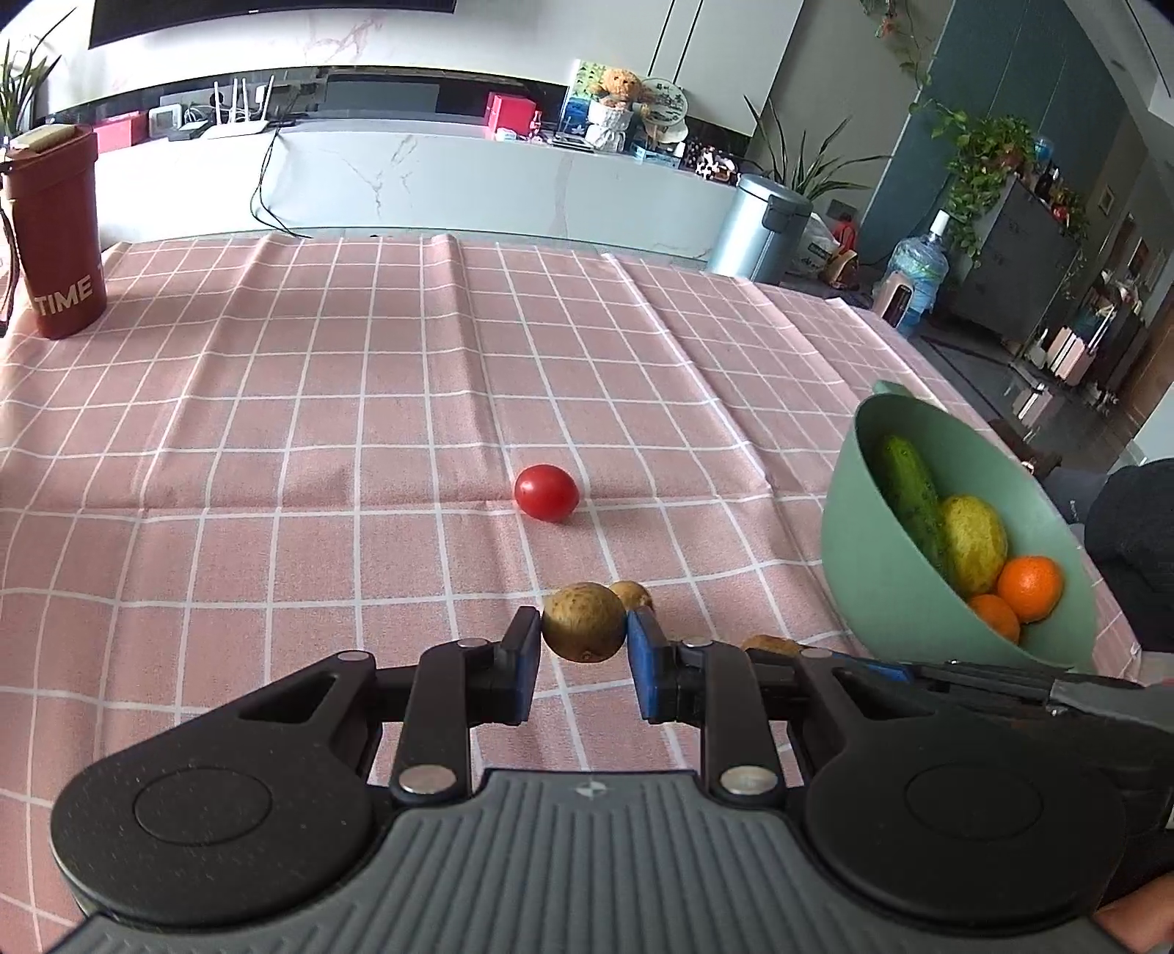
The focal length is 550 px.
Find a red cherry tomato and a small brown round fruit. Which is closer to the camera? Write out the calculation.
Red cherry tomato: pixel (545, 492), depth ~ 24.9 cm
Small brown round fruit: pixel (584, 622), depth ~ 14.0 cm
Comparison: 14.0 < 24.9
Closer to the camera: small brown round fruit
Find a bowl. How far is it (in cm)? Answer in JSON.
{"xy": [859, 514], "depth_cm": 22.5}
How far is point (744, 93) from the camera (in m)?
1.566
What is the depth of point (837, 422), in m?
0.412
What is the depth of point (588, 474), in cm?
28.6
